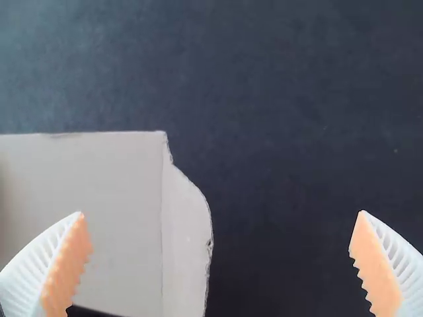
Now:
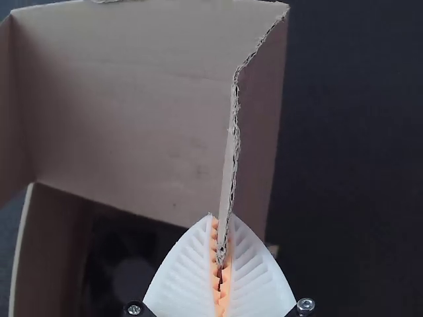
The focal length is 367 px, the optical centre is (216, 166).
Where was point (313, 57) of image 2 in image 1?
[217, 142]
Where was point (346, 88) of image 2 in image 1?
[249, 167]
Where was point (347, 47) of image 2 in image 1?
[249, 125]
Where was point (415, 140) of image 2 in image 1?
[323, 203]
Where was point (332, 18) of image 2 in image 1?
[235, 97]
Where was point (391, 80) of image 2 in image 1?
[295, 149]
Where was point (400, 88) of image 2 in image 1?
[304, 155]
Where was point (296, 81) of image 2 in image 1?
[202, 169]
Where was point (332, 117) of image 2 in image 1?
[237, 197]
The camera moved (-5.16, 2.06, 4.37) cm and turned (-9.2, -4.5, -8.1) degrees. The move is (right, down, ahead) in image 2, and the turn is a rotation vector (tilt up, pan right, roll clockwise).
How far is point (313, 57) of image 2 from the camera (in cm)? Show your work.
Same point in image 1: (217, 142)
Lens distortion: too large to triangulate
Depth by eye ≈ 30.5 cm
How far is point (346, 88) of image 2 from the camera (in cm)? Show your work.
Same point in image 1: (249, 167)
Lens distortion: too large to triangulate
Depth by eye ≈ 29.2 cm
